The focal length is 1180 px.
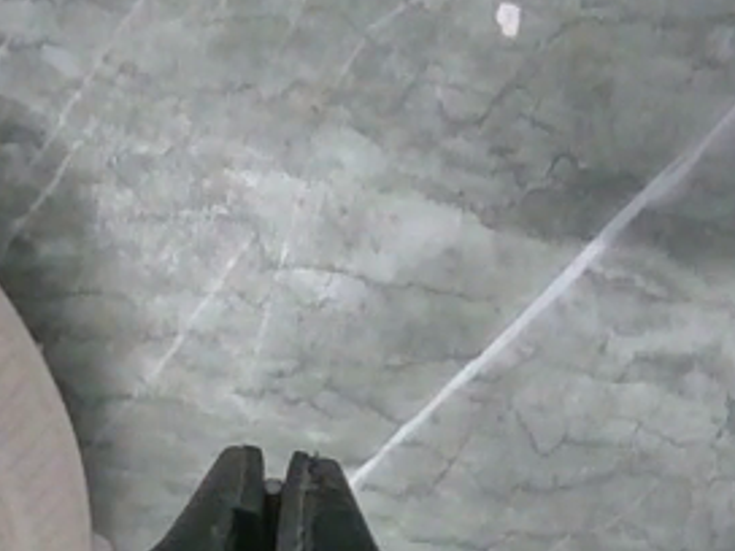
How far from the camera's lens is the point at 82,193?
0.658ft

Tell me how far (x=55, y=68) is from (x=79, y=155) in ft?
0.05

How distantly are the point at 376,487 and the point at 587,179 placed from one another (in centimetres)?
6.9

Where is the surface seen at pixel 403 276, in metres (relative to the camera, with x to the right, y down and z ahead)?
(0.006, 0.000, 0.195)

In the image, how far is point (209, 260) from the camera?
201 millimetres

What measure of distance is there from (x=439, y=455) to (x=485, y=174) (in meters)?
0.05

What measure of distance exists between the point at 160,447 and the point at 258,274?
1.67 inches

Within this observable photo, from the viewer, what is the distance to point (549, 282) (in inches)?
7.47

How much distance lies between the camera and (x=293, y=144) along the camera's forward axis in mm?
189

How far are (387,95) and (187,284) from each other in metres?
0.05

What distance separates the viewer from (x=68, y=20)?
18.9 cm

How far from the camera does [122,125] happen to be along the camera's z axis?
0.19 m

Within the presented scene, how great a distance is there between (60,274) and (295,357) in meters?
0.04

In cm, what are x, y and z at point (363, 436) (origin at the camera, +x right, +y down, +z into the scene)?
(-0.1, 2.9, 20.8)

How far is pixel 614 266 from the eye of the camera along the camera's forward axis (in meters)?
0.19

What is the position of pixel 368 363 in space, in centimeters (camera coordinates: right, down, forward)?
(0.0, 1.5, 20.2)

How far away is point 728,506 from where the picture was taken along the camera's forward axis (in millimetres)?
199

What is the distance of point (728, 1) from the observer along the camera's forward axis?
168 mm
